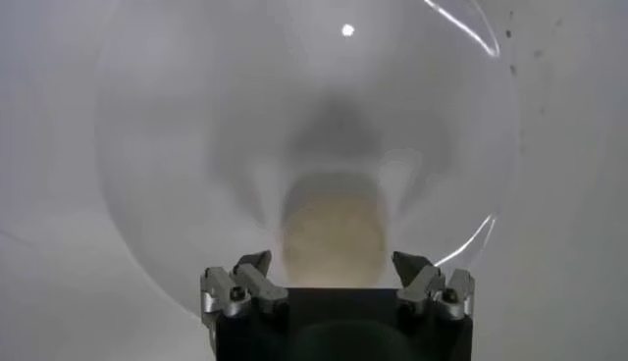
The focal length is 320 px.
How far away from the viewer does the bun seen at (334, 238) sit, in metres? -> 0.247 m
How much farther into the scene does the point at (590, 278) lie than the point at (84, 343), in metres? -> 0.038 m
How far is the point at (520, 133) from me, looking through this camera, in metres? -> 0.249 m
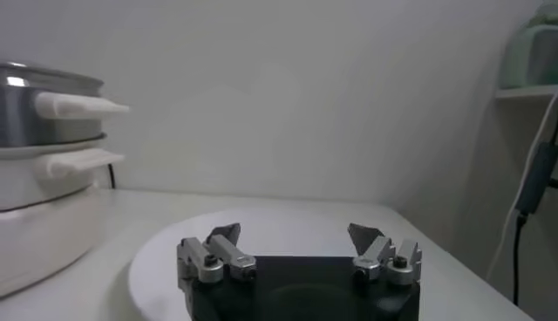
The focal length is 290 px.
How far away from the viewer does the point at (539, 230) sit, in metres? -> 0.690 m
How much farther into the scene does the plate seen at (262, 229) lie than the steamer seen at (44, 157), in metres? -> 0.176 m
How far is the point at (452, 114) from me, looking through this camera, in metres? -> 0.635 m
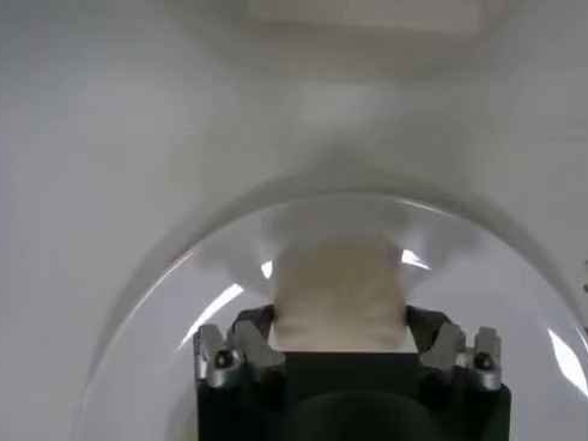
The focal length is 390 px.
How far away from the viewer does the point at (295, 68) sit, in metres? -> 0.259 m
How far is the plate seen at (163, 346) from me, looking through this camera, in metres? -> 0.240 m
